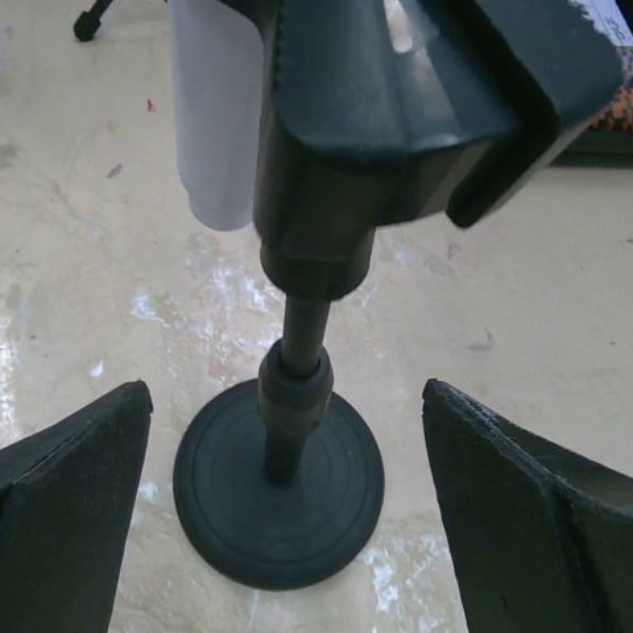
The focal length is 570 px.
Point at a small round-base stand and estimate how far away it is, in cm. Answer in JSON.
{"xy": [280, 462], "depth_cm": 25.7}
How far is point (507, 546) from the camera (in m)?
0.09
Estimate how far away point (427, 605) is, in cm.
27.9
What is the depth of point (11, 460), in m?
0.09
